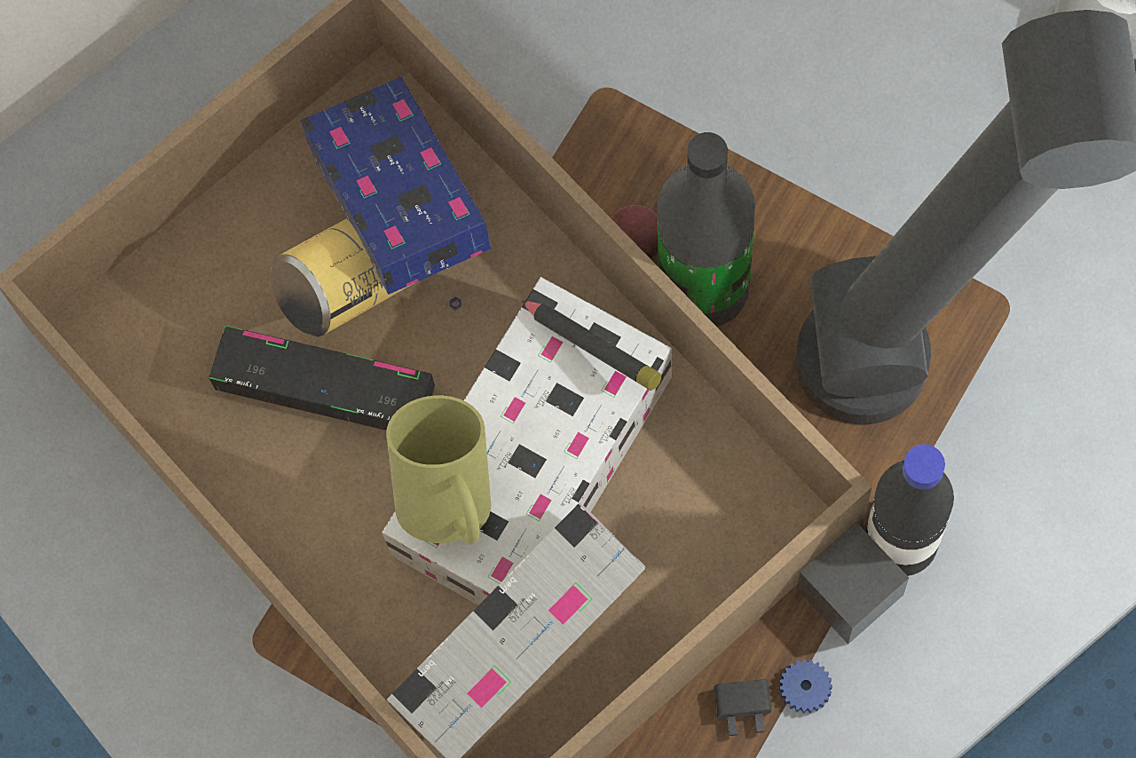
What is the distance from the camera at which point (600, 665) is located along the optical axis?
228.5cm

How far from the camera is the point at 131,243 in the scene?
7.848ft

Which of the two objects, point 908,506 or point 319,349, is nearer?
point 908,506

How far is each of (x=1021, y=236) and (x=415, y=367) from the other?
520 mm

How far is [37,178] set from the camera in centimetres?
243.4

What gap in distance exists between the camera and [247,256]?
240.1cm

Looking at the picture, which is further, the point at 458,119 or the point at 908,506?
the point at 458,119

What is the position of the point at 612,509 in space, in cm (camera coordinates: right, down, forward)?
(3.7, 10.7, 232.3)

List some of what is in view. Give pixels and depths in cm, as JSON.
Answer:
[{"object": "box", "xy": [516, 633], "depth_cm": 215.4}, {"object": "can", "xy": [327, 280], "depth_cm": 228.2}]

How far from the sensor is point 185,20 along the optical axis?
97.38 inches

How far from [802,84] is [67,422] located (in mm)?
687

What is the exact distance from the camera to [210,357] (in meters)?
2.376

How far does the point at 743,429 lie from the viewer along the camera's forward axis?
7.675 ft

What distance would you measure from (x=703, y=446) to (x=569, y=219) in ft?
0.715

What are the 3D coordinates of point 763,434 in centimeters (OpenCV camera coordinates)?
(16.0, 4.5, 232.2)

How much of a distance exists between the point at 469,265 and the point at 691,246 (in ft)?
0.884

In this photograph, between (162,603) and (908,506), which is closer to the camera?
(908,506)

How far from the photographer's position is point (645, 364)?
227.6 cm
